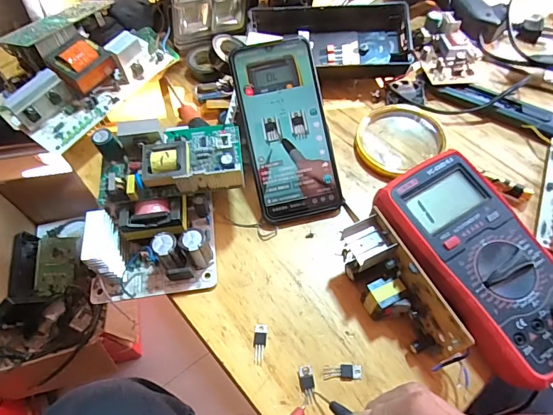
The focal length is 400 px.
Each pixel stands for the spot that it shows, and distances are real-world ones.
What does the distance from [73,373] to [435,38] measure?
2.484ft

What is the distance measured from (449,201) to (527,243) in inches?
2.56

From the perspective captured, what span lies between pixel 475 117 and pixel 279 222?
0.801 feet

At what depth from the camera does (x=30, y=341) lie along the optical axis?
2.759 feet

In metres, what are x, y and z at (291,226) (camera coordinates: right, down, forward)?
(0.014, 0.018, 0.382)

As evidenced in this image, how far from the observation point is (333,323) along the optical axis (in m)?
0.336

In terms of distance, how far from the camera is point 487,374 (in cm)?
31.0

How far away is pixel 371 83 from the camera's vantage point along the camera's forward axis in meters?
0.457

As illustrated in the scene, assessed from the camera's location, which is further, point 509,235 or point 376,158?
point 376,158

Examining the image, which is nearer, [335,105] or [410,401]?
[410,401]

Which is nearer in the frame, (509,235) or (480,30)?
(509,235)

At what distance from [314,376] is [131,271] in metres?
0.182

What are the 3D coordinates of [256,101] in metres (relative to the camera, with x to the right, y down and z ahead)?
(-0.018, -0.098, 0.373)

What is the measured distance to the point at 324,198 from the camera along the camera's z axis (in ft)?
1.245

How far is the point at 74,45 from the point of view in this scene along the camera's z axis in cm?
40.9

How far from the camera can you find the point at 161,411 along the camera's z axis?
32.1 cm

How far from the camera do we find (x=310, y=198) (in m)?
0.379

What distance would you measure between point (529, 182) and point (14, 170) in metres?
1.230

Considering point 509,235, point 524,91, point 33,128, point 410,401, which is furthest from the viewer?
point 524,91

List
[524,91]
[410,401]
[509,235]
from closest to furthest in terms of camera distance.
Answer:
[410,401] → [509,235] → [524,91]

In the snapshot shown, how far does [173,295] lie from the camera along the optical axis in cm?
35.7

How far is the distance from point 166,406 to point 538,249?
0.322m

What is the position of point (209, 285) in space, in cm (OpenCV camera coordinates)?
(-5.9, 6.8, 35.6)
